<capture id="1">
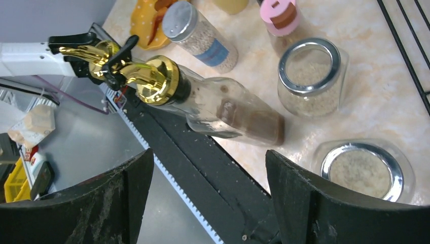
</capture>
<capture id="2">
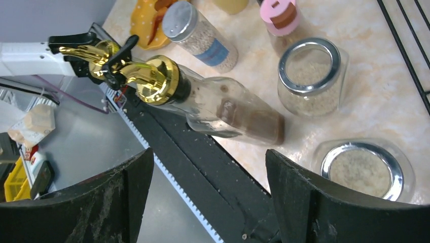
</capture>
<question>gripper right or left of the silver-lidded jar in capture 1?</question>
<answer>Left</answer>
